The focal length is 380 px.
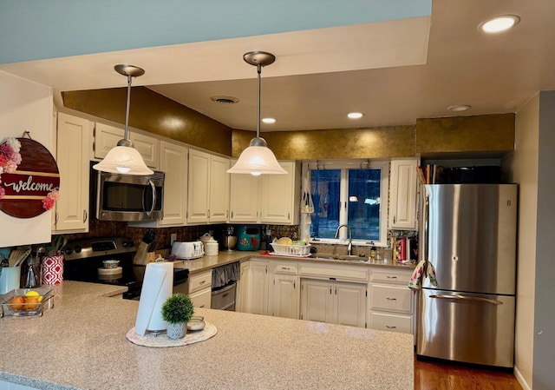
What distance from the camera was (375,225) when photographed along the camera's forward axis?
15.0ft

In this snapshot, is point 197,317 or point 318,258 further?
point 318,258

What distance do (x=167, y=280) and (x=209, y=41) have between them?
0.95 m

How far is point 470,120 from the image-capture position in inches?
140

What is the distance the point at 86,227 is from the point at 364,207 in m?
3.15

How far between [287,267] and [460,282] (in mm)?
1736

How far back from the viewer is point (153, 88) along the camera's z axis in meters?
3.11

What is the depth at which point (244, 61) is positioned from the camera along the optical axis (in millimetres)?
1574

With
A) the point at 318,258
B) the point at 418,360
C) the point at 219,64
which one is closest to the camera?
the point at 219,64

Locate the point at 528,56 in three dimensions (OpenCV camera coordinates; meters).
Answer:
(1.41, -0.78, 2.14)

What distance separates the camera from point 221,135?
4.34 metres

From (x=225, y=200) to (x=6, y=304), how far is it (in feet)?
9.04

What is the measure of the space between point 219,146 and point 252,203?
79cm

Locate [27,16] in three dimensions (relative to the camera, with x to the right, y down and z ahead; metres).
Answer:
(-1.11, -0.79, 1.69)

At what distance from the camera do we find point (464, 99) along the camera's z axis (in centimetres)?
304

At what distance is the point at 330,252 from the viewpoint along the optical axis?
4.66 meters

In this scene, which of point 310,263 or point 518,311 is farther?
point 310,263

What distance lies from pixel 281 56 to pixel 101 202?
1.75 meters

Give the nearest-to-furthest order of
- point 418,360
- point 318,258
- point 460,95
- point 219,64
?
point 219,64 → point 460,95 → point 418,360 → point 318,258

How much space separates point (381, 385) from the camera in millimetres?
1192

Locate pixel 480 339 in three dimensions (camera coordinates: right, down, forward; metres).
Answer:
(1.80, 1.28, 3.37)

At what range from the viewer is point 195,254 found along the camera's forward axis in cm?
383

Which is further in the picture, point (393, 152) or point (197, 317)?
point (393, 152)
